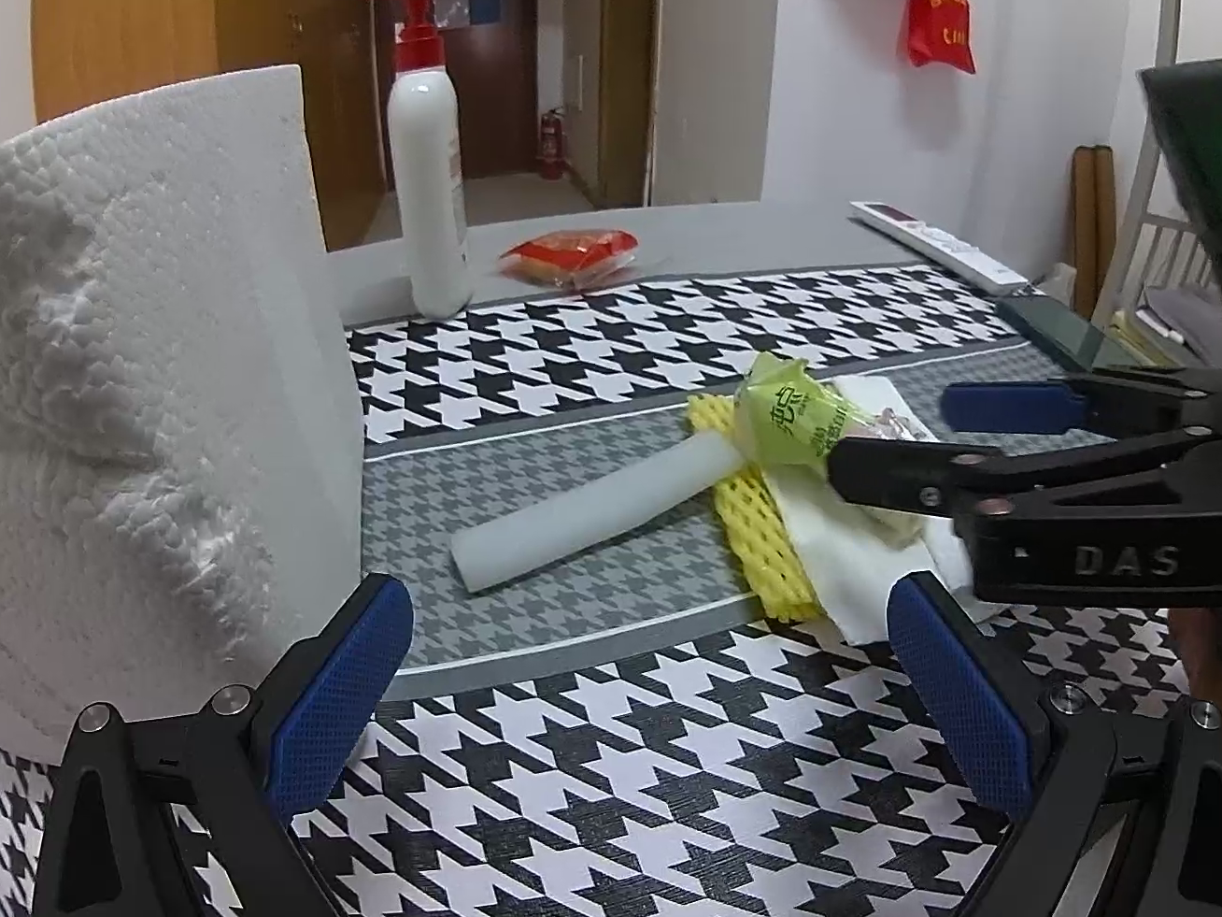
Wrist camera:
Judging from the image, the white foam tube @ <609, 507> is about 10.7 centimeters long.
The white foam tube @ <609, 507> has a width of 2.1 centimeters.
Between the white foam tube @ <609, 507> and the white foam block @ <189, 510>, the one closer to the camera is the white foam block.
